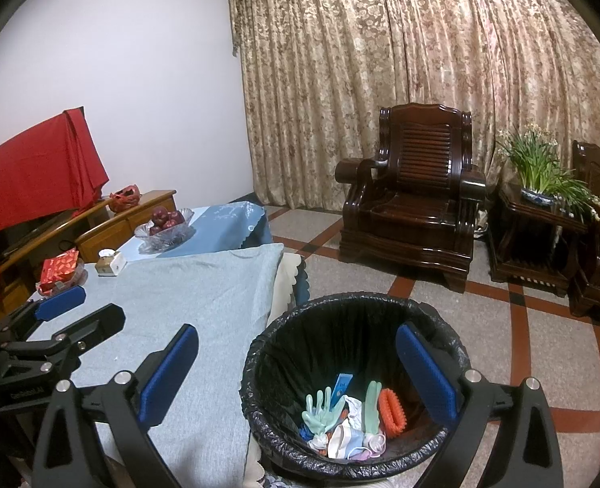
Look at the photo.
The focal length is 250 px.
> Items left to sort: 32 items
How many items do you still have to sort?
32 items.
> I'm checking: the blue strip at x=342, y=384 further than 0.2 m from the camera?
Yes.
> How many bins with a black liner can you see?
There is one bin with a black liner.
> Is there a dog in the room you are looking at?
No, there isn't.
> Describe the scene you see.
I see a room with patterned beige curtains, dark wooden furniture and a tiled floor. In front of me are a table covered with pale blue cloth and a bin with a black liner holding a few colourful items. My black gripper arms with blue pads are at the lower part of the view.
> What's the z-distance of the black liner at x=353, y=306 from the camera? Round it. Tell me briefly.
Looks like 0.45 m.
